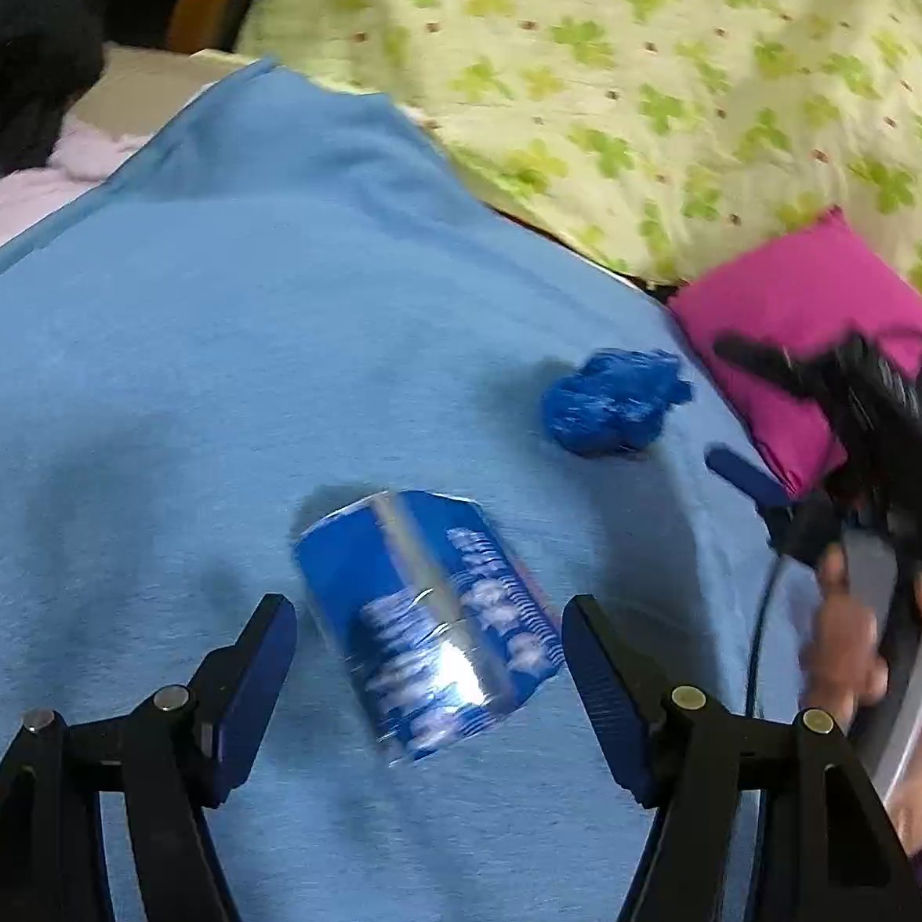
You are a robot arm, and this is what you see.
With x increasing to the right across the image, is the x-coordinate of the blue can located at [430, 622] greater than that of the crumpled blue wrapper located at [615, 402]? Answer in JSON.
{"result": "no"}

If the robot clears objects from right to left in the image, which does it pick first, the blue can located at [430, 622] or the crumpled blue wrapper located at [615, 402]? Answer in JSON.
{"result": "the crumpled blue wrapper"}

Moving straight from the camera at a steady speed, which of the crumpled blue wrapper located at [615, 402] or the blue can located at [430, 622] would be reached sooner? Answer in JSON.
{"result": "the blue can"}

Suppose scene points in front of the lens get negative z values. Which object's z is the maximum of the two, the crumpled blue wrapper located at [615, 402] or the blue can located at [430, 622]? Answer in JSON.
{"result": "the blue can"}

